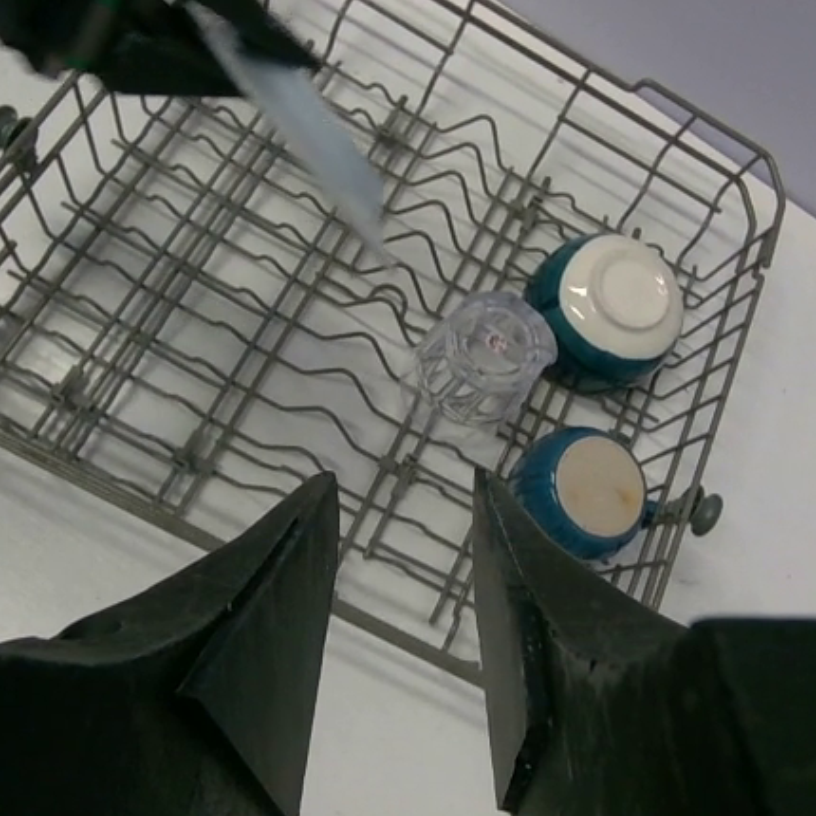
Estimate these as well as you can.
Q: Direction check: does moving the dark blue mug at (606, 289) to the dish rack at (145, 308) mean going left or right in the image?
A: left
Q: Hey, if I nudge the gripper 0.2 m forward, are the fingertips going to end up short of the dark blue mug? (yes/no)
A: yes
